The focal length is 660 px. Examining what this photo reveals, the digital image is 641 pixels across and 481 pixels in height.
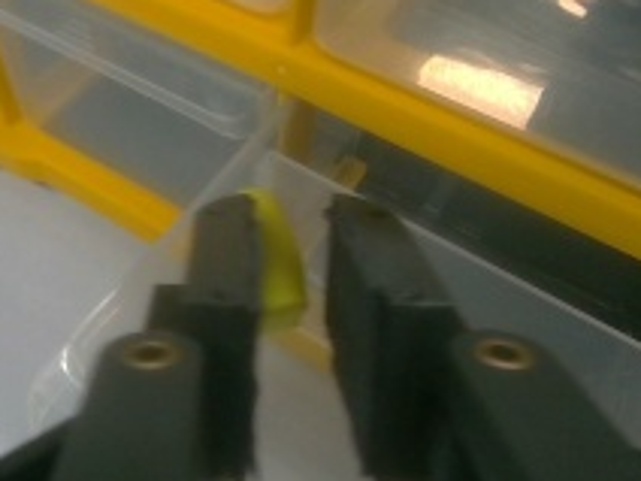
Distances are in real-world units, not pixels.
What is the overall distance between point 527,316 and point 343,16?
70 mm

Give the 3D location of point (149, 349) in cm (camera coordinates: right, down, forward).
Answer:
(-1.8, 1.2, 6.9)

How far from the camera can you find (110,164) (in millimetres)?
238

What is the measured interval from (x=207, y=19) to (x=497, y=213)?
80 millimetres

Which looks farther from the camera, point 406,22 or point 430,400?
point 406,22

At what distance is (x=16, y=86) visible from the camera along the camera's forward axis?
232 mm

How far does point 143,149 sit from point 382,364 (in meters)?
0.168

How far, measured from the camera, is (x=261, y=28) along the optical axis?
0.488 feet

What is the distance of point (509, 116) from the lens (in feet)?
0.439

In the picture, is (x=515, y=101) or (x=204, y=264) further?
(x=515, y=101)

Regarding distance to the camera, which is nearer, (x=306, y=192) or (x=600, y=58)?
(x=600, y=58)

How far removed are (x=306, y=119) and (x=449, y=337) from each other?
9.4 cm

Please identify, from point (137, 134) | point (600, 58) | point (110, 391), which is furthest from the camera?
point (137, 134)

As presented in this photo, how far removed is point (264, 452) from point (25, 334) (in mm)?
93

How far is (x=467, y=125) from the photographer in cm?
13.8

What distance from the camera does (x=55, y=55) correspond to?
210mm

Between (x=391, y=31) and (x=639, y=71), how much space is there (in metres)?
0.045

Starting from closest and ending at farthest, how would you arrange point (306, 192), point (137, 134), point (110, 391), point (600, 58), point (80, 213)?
point (110, 391) < point (600, 58) < point (306, 192) < point (137, 134) < point (80, 213)

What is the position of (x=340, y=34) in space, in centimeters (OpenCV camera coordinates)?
(0.4, -4.4, 13.9)

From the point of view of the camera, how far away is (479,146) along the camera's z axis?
0.137 m

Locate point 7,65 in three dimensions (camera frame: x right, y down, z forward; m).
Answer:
(-0.114, -0.064, 0.224)

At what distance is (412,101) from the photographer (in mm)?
141

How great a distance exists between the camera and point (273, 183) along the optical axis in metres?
0.154
